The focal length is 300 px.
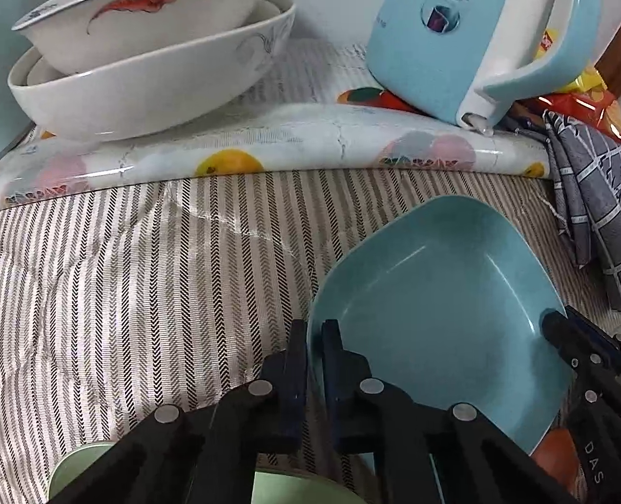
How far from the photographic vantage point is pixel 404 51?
0.182 meters

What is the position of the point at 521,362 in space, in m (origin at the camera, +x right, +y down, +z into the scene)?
(0.125, 0.066, 0.137)

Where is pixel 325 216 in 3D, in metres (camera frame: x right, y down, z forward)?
(0.008, -0.019, 0.162)

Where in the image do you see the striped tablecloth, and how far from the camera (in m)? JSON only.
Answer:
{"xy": [97, 280], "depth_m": 0.125}

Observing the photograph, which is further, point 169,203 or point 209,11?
point 169,203

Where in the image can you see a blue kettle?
(478,11)

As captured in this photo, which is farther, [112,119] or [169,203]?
[169,203]

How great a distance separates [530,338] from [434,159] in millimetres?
129

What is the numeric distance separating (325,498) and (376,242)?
0.110 m

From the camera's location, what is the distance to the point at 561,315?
125 mm

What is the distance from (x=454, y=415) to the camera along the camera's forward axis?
0.209 feet

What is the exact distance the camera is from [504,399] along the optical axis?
0.130 meters

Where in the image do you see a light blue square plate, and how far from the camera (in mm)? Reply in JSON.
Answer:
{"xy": [439, 304], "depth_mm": 147}

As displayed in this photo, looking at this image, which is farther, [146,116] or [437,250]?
[437,250]

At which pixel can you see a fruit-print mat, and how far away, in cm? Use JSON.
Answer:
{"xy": [268, 148], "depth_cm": 15.1}

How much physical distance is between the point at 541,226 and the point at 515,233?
0.099m

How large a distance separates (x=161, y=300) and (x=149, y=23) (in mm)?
129

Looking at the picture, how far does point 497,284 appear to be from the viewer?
0.152m

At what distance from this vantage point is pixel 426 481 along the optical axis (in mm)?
44

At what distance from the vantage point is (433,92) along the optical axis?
0.630 feet

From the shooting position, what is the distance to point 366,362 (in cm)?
9.2
